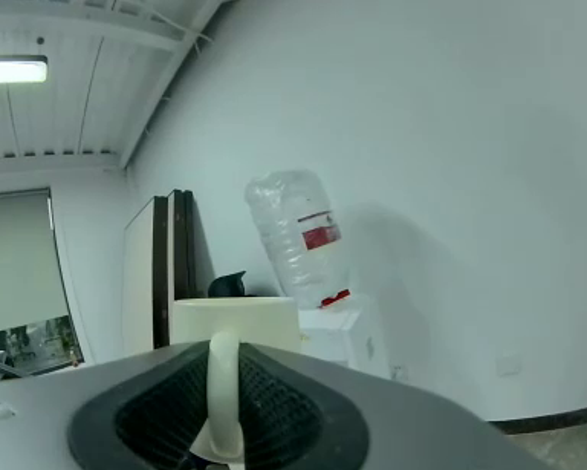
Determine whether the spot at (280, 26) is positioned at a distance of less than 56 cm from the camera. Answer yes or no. no
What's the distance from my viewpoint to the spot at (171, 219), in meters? 1.477 m from the camera.
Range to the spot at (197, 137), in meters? 1.521 m.
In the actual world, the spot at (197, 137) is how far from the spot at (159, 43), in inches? Roughly 29.0 in in a straight line.
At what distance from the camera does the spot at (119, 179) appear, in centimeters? Roughly 225.4 cm.
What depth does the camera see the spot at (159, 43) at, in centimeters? Depth: 112.4 cm.
